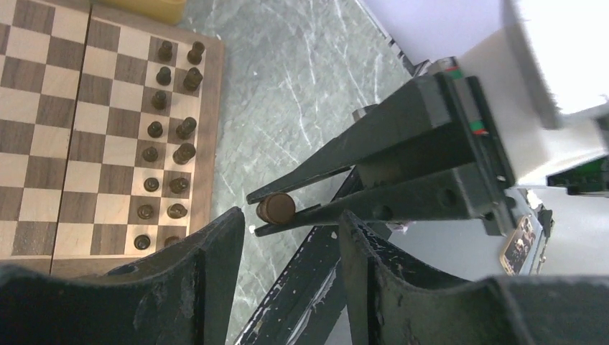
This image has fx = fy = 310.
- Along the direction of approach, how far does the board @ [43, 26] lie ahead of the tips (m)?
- 0.223 m
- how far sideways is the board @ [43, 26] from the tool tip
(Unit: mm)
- left 255 mm
